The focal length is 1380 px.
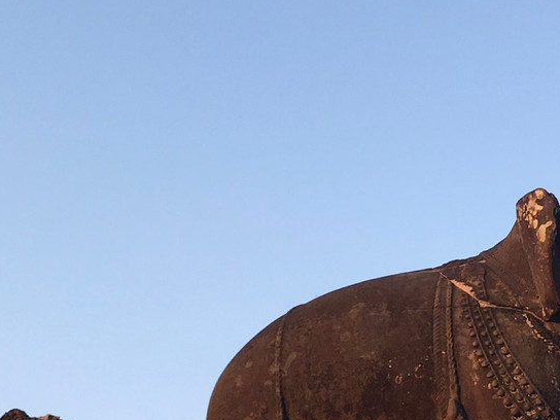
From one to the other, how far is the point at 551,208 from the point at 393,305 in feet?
3.48

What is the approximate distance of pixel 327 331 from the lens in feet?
26.4

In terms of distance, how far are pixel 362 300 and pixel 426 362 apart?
68 centimetres

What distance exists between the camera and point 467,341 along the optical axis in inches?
301

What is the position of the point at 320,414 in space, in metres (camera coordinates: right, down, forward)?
(0.23, 1.17, 7.84)

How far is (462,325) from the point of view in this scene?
7727 mm

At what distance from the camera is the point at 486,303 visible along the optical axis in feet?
25.7

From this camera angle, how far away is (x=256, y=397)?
8034 millimetres

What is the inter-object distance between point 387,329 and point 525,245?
3.07 ft

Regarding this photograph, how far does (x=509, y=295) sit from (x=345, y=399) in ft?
3.66

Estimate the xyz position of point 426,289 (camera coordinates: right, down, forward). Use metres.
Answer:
(0.86, 0.47, 8.07)

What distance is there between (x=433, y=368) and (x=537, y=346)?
1.92ft

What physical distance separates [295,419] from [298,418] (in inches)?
0.5

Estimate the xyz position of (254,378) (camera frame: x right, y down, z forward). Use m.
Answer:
(-0.15, 1.00, 8.12)

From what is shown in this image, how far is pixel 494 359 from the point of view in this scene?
7.54 metres

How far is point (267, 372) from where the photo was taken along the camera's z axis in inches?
319

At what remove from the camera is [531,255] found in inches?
309

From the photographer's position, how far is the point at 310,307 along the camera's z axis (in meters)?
8.38
